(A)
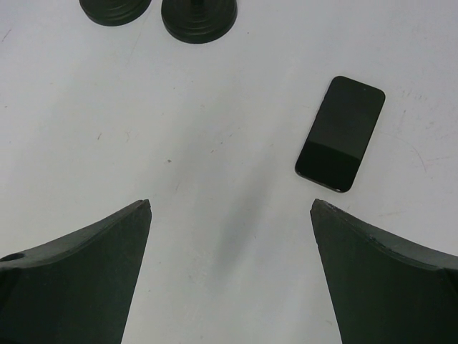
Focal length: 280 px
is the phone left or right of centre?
right

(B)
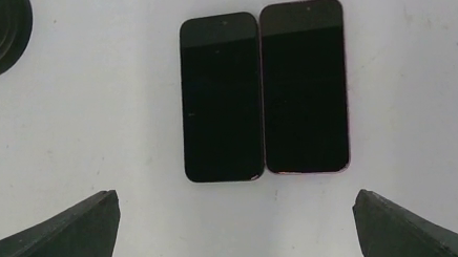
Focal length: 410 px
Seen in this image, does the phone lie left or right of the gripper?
right

